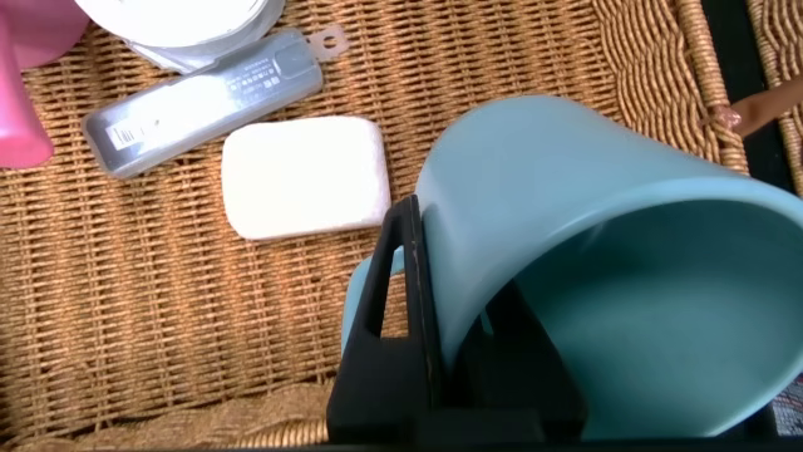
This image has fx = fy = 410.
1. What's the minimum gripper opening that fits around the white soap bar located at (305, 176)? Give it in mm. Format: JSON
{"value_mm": 59}
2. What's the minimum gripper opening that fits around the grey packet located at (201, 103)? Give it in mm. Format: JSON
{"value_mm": 36}
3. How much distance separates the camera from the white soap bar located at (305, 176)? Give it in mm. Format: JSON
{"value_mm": 206}
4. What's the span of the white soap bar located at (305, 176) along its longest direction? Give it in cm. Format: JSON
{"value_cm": 8.3}
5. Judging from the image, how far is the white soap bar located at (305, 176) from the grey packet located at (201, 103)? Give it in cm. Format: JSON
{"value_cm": 7.2}
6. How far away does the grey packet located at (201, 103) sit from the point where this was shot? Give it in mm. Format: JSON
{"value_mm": 217}
